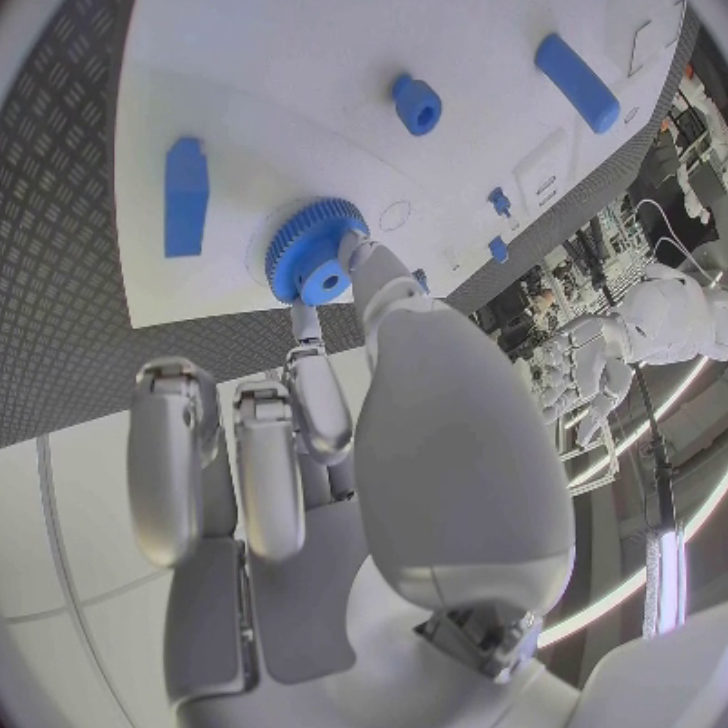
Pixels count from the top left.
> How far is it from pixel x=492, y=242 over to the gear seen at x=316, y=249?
about 24.8 cm
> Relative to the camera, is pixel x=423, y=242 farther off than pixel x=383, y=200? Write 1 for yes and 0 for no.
1
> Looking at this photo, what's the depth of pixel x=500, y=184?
about 16.1 cm
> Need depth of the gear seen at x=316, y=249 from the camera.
about 11.6 cm
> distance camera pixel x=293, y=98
about 6.1 cm
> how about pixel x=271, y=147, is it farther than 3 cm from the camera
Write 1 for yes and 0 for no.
1
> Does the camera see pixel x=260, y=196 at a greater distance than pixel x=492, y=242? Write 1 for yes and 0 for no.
0
